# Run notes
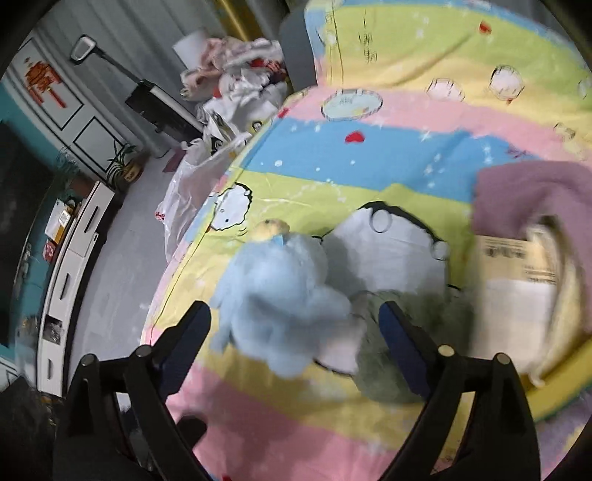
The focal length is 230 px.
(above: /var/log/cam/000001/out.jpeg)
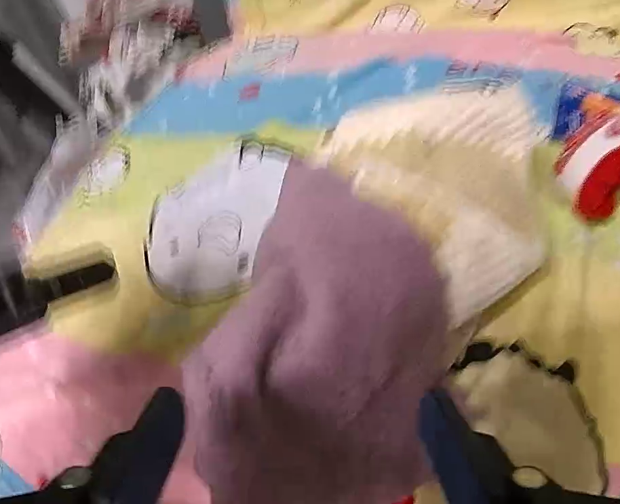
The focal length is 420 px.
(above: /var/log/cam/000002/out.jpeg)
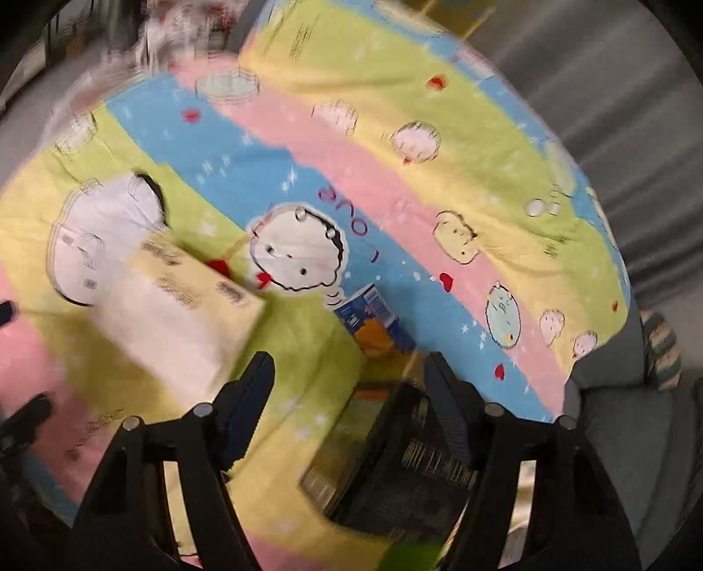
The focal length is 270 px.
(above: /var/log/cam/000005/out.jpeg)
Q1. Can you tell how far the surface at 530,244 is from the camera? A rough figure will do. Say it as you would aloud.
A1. fifteen inches

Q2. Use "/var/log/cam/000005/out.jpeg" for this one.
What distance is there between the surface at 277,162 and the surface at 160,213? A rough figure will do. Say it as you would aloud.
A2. six inches

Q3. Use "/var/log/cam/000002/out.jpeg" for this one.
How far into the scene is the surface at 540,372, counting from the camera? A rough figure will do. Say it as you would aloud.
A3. seven inches

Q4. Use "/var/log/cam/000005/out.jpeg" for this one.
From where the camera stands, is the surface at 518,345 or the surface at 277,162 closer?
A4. the surface at 277,162

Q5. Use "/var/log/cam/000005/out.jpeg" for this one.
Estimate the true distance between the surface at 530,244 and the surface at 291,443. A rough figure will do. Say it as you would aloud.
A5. seventeen inches

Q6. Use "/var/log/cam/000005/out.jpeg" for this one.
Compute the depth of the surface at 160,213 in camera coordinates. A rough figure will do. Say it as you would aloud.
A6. nine inches

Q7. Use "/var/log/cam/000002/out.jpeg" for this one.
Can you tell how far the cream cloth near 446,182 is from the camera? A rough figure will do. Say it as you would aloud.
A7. seven inches

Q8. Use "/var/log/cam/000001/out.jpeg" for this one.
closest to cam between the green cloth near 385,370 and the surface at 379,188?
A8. the green cloth near 385,370

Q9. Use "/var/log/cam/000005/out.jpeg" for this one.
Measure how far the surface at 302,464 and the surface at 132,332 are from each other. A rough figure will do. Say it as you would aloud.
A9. seven inches

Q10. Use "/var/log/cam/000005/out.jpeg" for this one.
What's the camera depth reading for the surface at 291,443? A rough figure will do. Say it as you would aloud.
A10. eight inches

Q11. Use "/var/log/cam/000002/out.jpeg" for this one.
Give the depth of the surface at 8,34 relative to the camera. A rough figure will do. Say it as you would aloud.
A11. forty-four inches

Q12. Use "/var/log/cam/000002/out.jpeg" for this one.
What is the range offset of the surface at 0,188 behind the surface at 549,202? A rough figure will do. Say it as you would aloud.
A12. fifty-four inches

